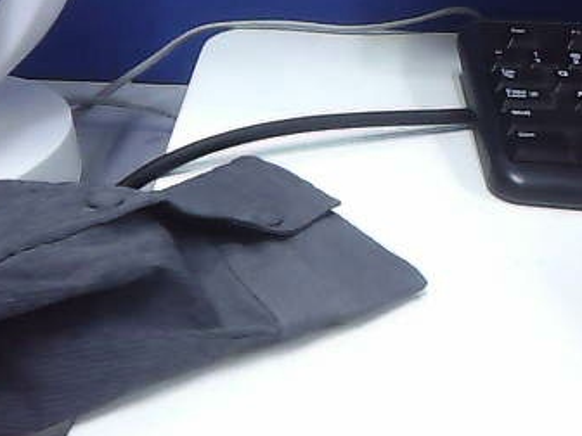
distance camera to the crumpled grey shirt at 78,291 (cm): 21
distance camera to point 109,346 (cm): 22
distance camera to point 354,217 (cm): 32
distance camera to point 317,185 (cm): 34
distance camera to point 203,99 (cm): 42
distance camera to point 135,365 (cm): 23
